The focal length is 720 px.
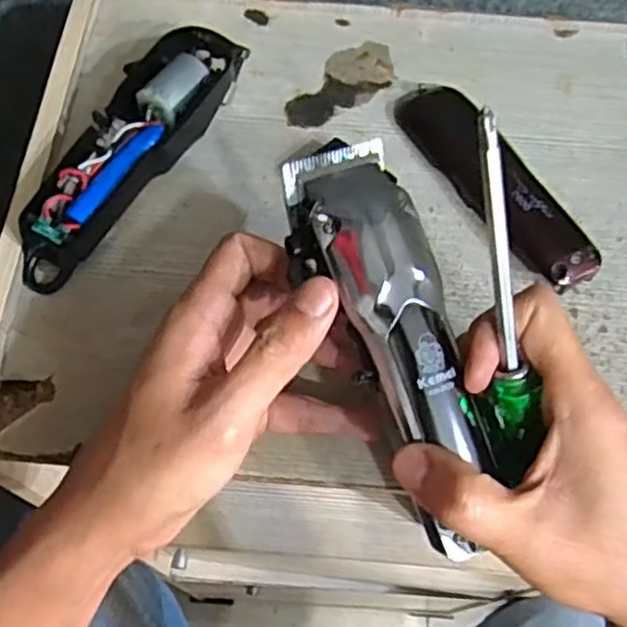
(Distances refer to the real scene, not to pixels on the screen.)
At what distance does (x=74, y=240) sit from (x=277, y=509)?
12.68 inches

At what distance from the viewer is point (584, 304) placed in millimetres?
374

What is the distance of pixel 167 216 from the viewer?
0.39m

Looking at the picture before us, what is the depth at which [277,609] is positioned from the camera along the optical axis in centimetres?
114.3

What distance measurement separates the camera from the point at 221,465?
0.27 metres

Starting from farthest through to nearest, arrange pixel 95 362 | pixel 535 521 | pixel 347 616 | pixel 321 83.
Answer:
1. pixel 347 616
2. pixel 321 83
3. pixel 95 362
4. pixel 535 521

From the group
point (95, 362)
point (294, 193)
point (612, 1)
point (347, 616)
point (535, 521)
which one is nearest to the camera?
point (535, 521)

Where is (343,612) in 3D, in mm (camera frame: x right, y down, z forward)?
(47, 478, 1144)

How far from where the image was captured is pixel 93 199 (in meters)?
0.37

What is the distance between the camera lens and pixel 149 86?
1.262 ft

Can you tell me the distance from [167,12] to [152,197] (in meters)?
0.14

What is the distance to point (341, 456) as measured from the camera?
0.34m

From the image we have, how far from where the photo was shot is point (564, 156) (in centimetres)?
41.1

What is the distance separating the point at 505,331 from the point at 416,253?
0.157ft

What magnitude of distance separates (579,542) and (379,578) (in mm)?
608

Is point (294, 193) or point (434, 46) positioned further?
point (434, 46)

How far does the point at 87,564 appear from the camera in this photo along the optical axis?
27.8cm

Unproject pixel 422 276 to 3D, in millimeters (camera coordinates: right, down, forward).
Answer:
(44, -15, 290)

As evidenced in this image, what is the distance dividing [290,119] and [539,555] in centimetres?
27.5

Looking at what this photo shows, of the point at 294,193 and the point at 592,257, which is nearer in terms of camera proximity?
the point at 294,193

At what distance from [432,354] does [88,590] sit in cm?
16.9

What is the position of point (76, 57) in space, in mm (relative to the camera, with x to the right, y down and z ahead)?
(-142, -153, 431)
